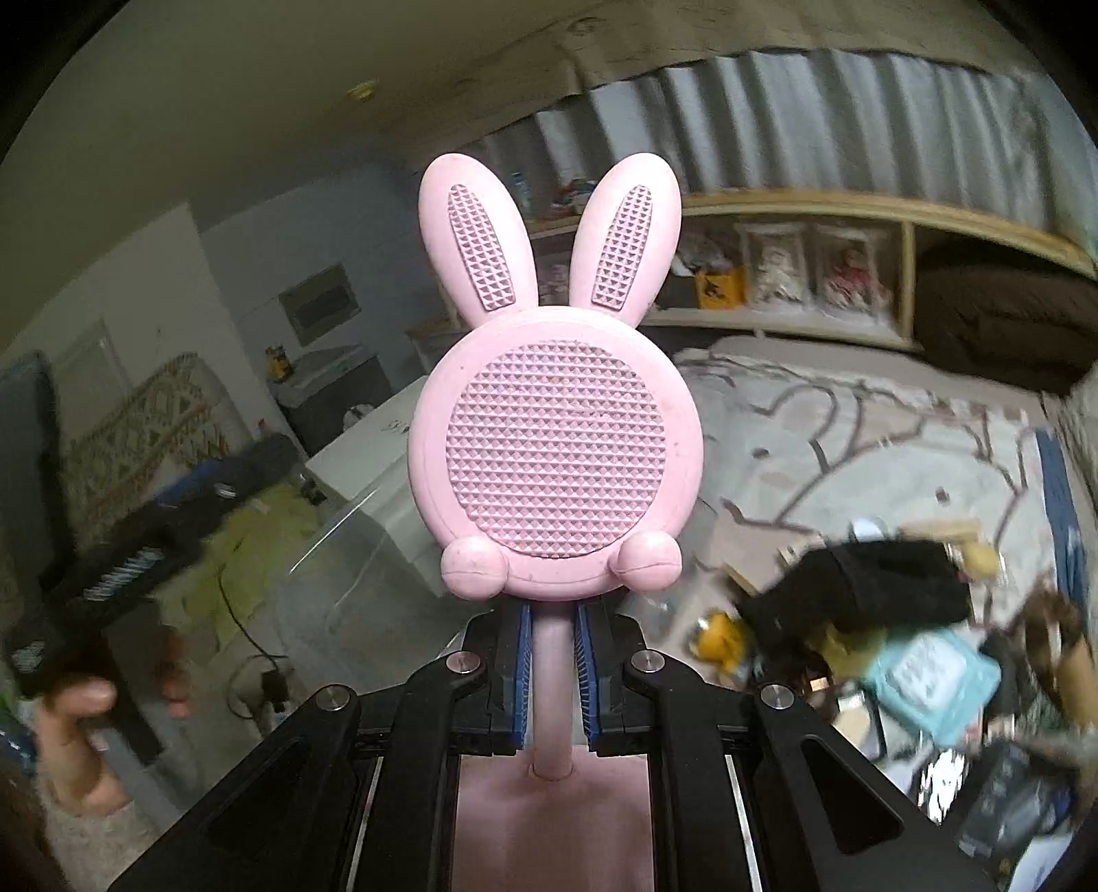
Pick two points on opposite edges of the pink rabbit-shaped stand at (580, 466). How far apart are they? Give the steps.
Physical size ~ 6.3 cm
Edge pixels: (409, 466), (701, 466)
Size in pixels = 701 - 409 = 292 px
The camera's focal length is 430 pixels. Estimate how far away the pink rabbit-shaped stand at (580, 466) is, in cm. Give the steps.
Depth = focal length * physical size / size in pixels = 430 * 6.3 / 292 = 9.3 cm
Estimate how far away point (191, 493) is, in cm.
10.3
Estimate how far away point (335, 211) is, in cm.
161.9
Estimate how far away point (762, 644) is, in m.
0.281
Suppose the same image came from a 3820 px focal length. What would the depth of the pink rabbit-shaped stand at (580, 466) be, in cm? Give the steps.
Depth = focal length * physical size / size in pixels = 3820 * 6.3 / 292 = 82.4 cm
